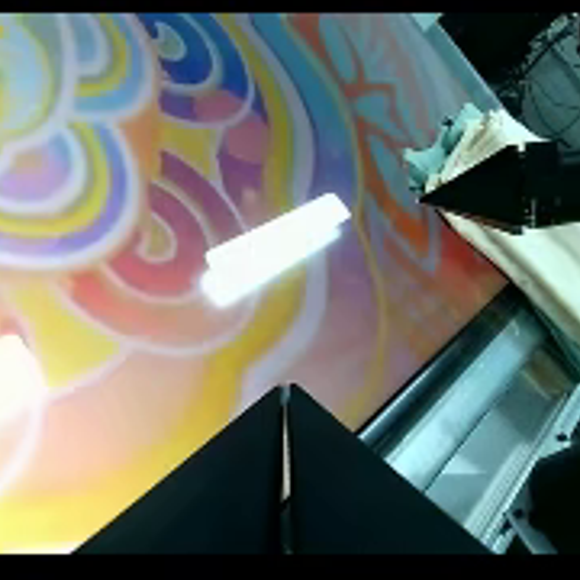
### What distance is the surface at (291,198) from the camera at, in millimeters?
About 698 mm

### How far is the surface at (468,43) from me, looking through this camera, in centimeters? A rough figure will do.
About 248 cm

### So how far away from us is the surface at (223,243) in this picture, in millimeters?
About 613 mm

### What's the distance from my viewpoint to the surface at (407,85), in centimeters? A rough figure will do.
About 96 cm

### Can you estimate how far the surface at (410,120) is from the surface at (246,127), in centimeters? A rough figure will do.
About 28 cm

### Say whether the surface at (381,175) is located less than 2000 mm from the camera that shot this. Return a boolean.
True

